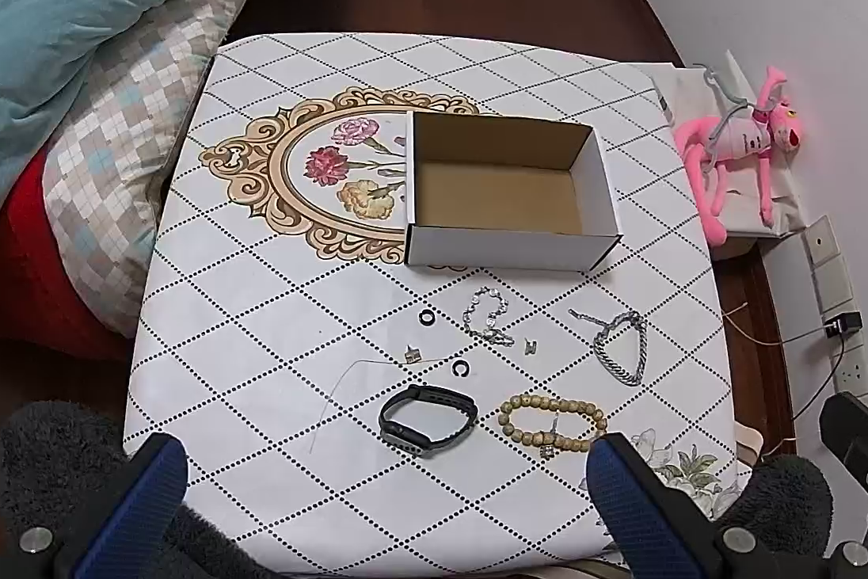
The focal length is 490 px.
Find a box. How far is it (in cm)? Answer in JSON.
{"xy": [496, 190], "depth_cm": 45.6}
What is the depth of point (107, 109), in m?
0.449
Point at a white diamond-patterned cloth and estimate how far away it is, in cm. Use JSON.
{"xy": [280, 325], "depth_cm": 40.5}
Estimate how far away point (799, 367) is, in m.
0.711
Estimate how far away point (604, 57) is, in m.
1.185
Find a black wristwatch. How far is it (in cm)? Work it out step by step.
Position in the image: (394, 433)
Edges: (383, 404), (466, 434)
Size in pixels = √((466 - 383)² + (434 - 404)²) = 88 px
Real size ≈ 7.1 cm
Distance = focal length · real size / size in pixels = 490 · 7.1 / 88 = 39.5 cm
